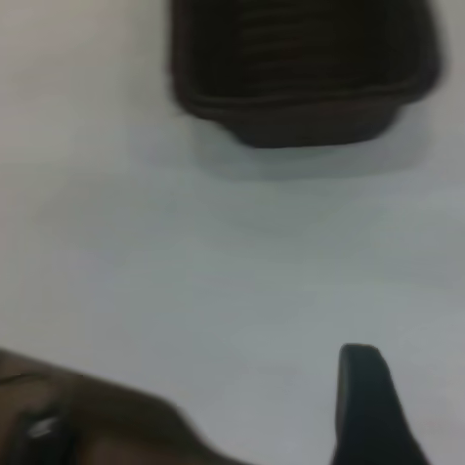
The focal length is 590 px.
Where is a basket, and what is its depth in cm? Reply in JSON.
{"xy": [303, 69], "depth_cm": 53.3}
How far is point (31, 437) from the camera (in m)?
0.442
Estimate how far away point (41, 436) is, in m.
0.441
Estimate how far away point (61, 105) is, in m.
0.553
